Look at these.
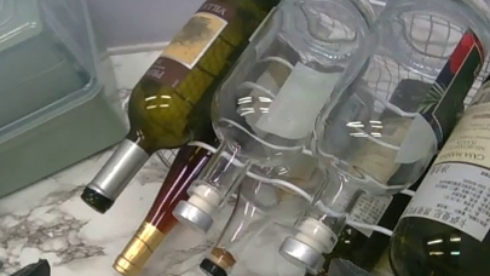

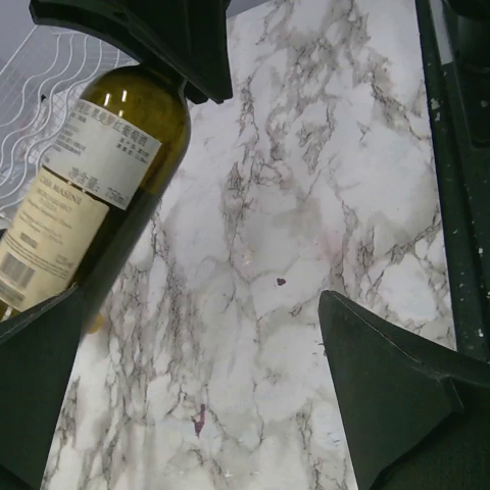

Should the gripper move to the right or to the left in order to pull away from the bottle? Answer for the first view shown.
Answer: right
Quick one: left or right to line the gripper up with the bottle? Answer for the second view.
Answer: left
